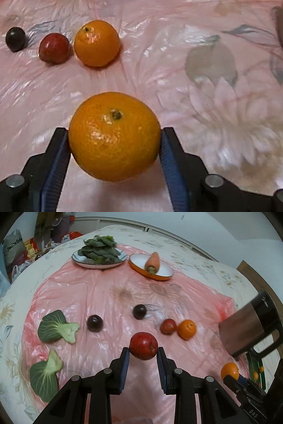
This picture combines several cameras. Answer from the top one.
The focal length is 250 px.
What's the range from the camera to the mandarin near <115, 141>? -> 99mm
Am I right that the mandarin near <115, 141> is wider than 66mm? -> no
